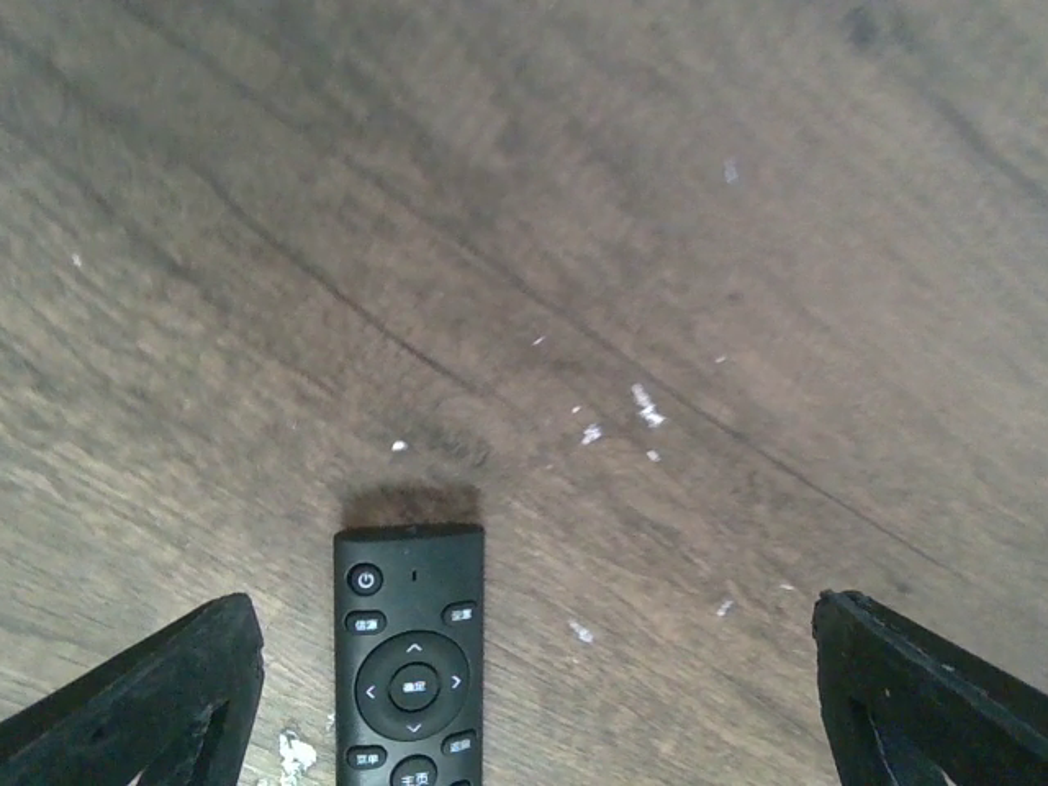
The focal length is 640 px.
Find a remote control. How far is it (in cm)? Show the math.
Pixel: (410, 582)
Edge pixels: (336, 655), (482, 655)
Apparent span = 482 - 336 = 146 px
Actual span ≈ 3.8 cm
Distance from the camera = focal length × actual span / apparent span = 640 × 3.8 / 146 = 16.7 cm
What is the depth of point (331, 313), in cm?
16.9
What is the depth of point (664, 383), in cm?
19.7
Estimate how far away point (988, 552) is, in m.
0.239
